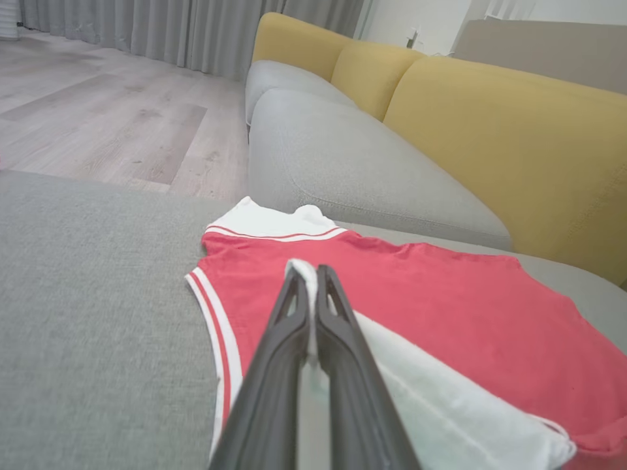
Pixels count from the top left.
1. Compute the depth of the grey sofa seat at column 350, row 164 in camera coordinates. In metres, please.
Roughly 0.699 metres
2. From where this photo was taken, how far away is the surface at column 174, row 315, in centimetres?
Roughly 21.2 centimetres
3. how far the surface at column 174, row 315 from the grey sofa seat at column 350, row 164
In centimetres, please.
Roughly 55.7 centimetres
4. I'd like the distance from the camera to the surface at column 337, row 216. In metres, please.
Roughly 0.588 metres
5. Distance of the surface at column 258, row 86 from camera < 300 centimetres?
Yes
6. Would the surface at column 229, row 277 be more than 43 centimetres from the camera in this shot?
No
